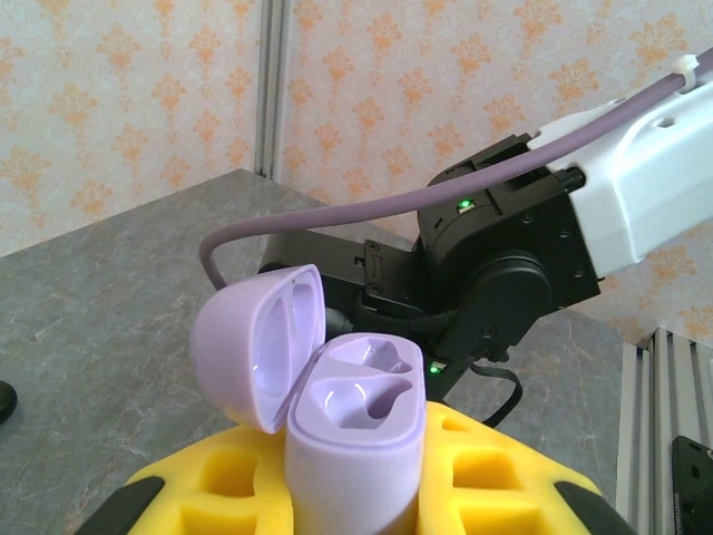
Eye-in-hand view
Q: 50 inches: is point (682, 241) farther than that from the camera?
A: No.
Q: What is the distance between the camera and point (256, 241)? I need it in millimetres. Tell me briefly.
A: Point (256, 241) lies at roughly 645 millimetres from the camera.
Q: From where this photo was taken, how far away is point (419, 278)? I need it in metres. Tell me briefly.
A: Point (419, 278) lies at roughly 0.226 metres from the camera.
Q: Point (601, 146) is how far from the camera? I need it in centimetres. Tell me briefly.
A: The z-distance from the camera to point (601, 146) is 16.9 centimetres.
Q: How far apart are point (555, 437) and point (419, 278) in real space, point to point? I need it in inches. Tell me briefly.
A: Point (555, 437) and point (419, 278) sit about 12.7 inches from each other.
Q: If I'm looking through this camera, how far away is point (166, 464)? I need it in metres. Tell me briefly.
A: In camera coordinates, point (166, 464) has a depth of 0.066 metres.
